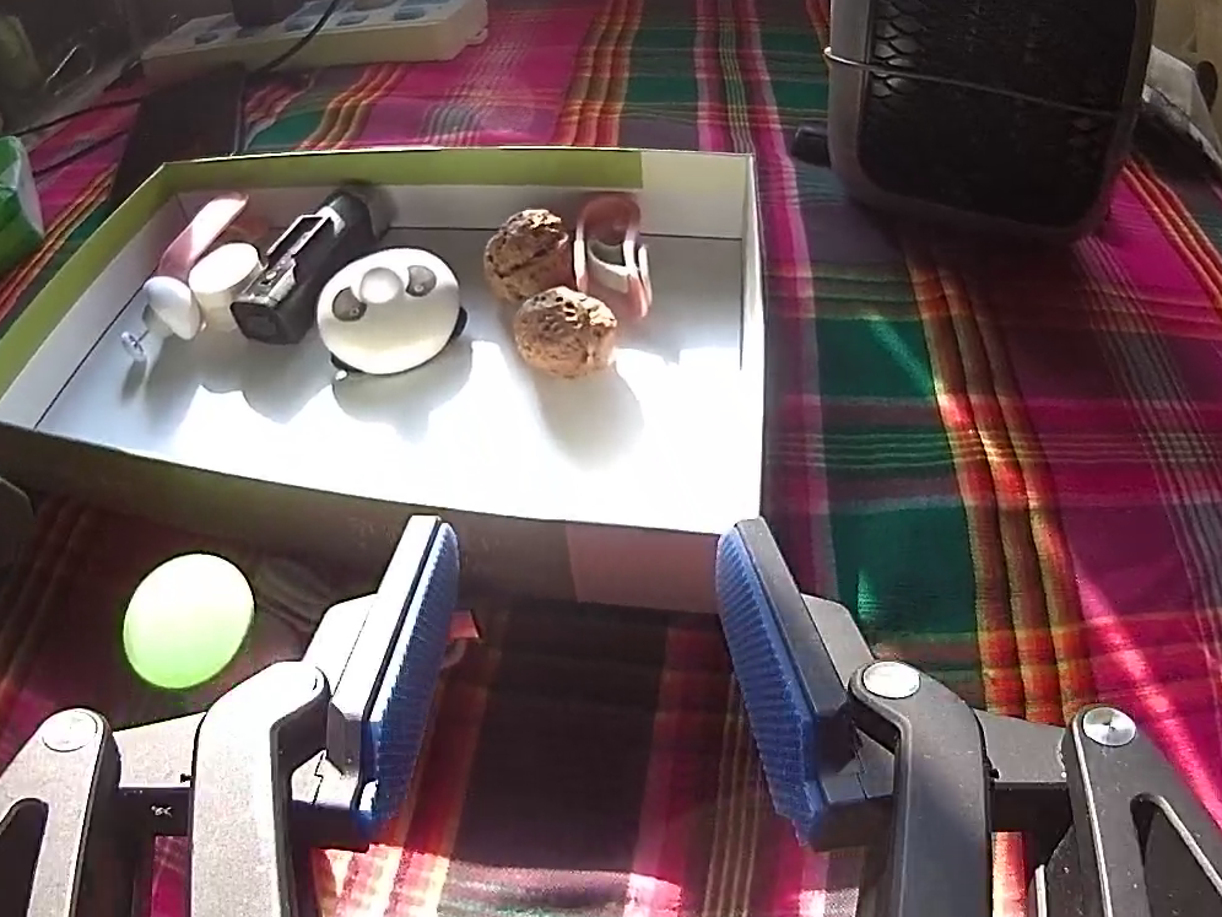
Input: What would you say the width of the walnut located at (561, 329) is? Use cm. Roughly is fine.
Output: 3cm
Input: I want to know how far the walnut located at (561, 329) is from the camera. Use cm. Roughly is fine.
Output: 20cm
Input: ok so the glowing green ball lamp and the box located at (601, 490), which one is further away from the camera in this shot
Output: the box
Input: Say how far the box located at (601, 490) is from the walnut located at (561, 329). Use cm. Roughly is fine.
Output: 4cm
